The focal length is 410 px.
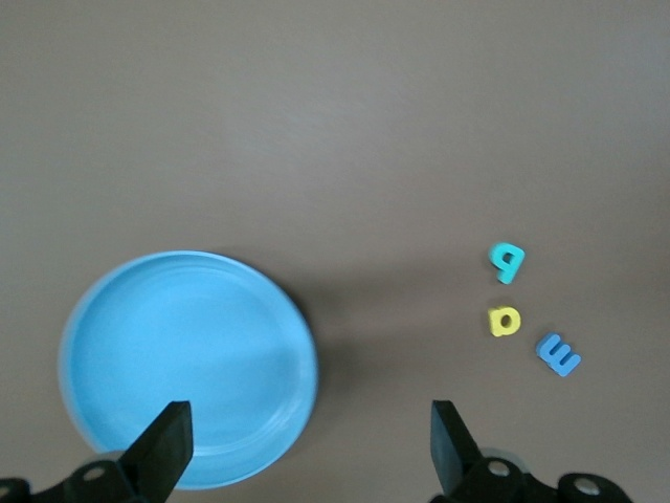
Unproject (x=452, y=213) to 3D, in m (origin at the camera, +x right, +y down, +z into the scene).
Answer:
(0.096, -0.036, 0.339)

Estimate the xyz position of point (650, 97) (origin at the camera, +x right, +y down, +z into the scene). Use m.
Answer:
(0.259, -0.131, 0.334)

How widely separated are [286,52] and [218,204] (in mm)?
131

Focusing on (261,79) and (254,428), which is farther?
(254,428)

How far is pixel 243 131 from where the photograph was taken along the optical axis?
12.73 inches

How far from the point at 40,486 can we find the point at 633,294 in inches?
21.63

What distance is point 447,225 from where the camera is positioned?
340 millimetres

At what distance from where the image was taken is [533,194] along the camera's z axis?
0.340 metres

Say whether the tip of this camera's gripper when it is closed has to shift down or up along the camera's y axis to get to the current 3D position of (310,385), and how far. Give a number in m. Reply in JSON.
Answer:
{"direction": "down", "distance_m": 0.041}

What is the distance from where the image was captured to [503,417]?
0.365m

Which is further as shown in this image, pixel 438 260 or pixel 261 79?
pixel 438 260

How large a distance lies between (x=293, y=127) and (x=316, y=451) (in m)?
0.280

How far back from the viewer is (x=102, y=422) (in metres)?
0.330

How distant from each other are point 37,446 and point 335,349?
273mm

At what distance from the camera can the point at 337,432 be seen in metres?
0.360

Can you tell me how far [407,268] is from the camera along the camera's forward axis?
13.52 inches

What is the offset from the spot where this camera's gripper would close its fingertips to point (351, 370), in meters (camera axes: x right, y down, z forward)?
(0.022, 0.037, 0.188)

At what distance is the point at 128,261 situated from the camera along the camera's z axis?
33.3 cm

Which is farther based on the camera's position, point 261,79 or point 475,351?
point 475,351

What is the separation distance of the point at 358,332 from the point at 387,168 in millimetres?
140

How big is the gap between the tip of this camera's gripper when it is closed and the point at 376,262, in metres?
0.191

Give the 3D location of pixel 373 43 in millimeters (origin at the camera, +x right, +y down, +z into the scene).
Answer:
(28, -168, 319)

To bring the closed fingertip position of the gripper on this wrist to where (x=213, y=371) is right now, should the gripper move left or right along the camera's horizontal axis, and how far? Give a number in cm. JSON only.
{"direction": "left", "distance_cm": 9.5}

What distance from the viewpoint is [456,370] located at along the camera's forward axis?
35.7 centimetres

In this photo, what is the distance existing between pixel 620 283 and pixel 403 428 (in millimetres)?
230
